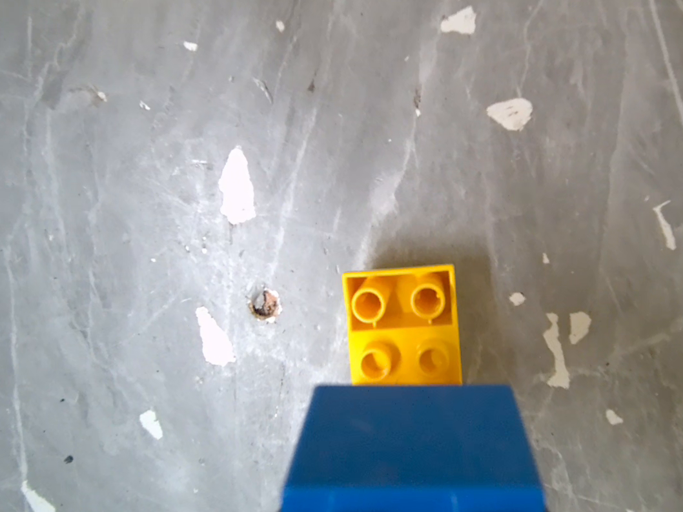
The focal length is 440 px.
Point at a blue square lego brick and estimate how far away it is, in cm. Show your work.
Location: (414, 500)
Edges: (283, 496), (543, 496)
Apparent span = 543 - 283 = 260 px
Actual span ≈ 3.4 cm
Distance = focal length × actual span / apparent span = 440 × 3.4 / 260 = 5.8 cm
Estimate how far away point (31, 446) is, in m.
0.158
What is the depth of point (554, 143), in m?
0.135
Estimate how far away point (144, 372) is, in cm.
15.2
